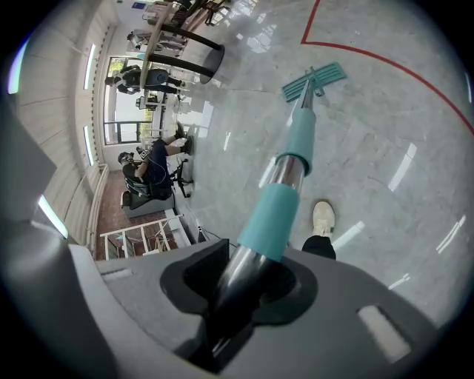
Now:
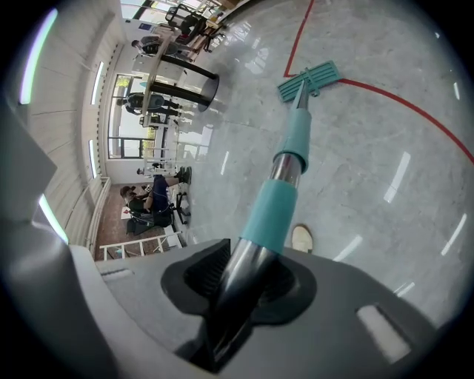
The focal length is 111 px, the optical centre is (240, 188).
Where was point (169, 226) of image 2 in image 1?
[170, 207]
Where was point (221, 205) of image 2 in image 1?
[227, 182]
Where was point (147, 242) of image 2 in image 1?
[148, 227]
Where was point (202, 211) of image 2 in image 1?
[205, 191]
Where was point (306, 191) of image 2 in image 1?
[330, 161]
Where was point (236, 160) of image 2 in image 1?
[246, 130]
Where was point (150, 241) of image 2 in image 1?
[151, 226]
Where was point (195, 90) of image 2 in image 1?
[197, 63]
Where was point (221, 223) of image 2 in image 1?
[226, 202]
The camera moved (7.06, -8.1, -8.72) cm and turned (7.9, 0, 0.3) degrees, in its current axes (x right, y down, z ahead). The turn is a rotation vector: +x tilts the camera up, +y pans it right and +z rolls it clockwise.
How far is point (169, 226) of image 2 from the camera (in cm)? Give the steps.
Match in image 1: (170, 207)
Lens distortion: too large to triangulate
Depth: about 295.4 cm
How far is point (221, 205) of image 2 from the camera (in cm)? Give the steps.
Match in image 1: (227, 182)
Lens distortion: small
Corrected for the turn = (227, 182) rotated by (-7.9, 0, -0.3) degrees = (227, 197)
Shift in y = 197 - 205 = -8 px, too small to triangulate
Depth: about 105.8 cm
